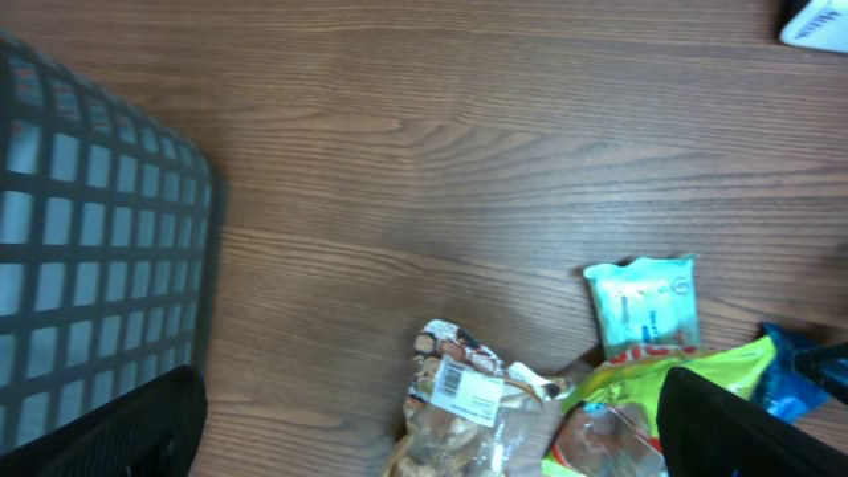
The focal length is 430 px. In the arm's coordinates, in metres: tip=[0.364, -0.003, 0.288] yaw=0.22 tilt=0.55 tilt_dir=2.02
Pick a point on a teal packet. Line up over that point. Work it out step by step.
Teal packet: pixel (643, 290)
Spot straight below the gripper: (468, 302)
Error right in the image: about 0.136 m
Error up in the image: about 0.014 m
Image right, in the arm's axes = (cos(yaw), sin(yaw)) = (cos(0.22), sin(0.22)) = (0.976, 0.218)
Image up, in the arm's axes = (-sin(yaw), cos(yaw)) = (-0.218, 0.976)
Move = error right * image right + error up * image up = 0.136 * (0.976, 0.218) + 0.014 * (-0.218, 0.976) = (0.130, 0.043) m
New position = tip + move = (0.364, -0.003) + (0.130, 0.043) = (0.494, 0.040) m
Distance to move = sqrt(0.130^2 + 0.043^2) = 0.137 m
Lined up already (within 0.02 m)? 0.137 >= 0.02, so no
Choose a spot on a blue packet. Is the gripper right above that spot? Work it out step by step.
Blue packet: pixel (787, 395)
Spot straight below the gripper: (468, 302)
Error right in the image: about 0.234 m
Error up in the image: about -0.061 m
Image right, in the arm's axes = (cos(yaw), sin(yaw)) = (cos(0.22), sin(0.22)) = (0.976, 0.218)
Image up, in the arm's axes = (-sin(yaw), cos(yaw)) = (-0.218, 0.976)
Move = error right * image right + error up * image up = 0.234 * (0.976, 0.218) + (-0.061) * (-0.218, 0.976) = (0.242, -0.009) m
New position = tip + move = (0.364, -0.003) + (0.242, -0.009) = (0.606, -0.012) m
Distance to move = sqrt(0.242^2 + (-0.009)^2) = 0.242 m
Lined up (within 0.02 m)? 0.242 >= 0.02, so no
